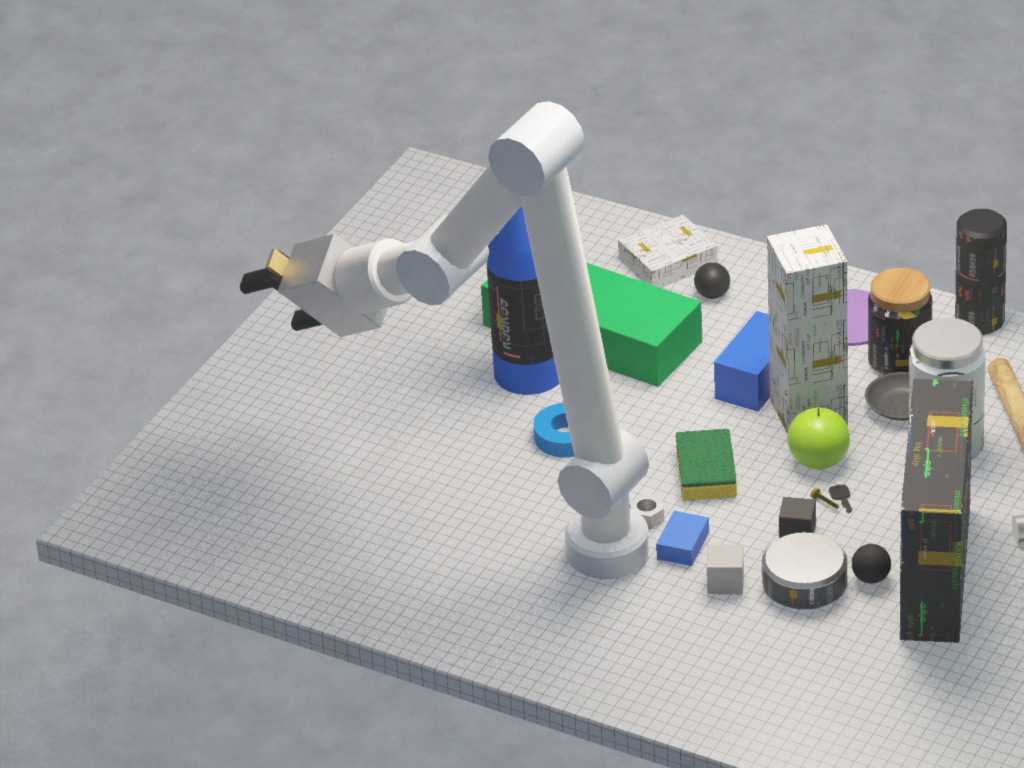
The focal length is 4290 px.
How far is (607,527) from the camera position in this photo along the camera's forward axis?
14.017ft

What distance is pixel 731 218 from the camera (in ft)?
20.37

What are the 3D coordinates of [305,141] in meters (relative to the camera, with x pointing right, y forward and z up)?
(-0.309, 6.421, 0.363)

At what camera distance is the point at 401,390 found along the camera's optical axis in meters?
4.56

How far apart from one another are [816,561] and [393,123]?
232.2 cm

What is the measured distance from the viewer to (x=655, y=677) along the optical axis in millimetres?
4176

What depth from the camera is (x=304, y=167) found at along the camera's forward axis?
6.37m

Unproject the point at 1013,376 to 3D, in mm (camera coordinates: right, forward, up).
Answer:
(524, 4484, 8)

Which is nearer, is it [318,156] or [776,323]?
[776,323]

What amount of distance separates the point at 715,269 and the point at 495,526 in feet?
1.46

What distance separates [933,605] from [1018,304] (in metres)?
1.90

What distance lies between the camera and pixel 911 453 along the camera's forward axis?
164.05 inches

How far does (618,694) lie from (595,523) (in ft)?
0.65

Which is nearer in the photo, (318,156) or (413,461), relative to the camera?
(413,461)

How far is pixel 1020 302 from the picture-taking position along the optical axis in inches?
236.82

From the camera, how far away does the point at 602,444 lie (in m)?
4.21

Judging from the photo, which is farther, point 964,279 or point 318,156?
point 318,156
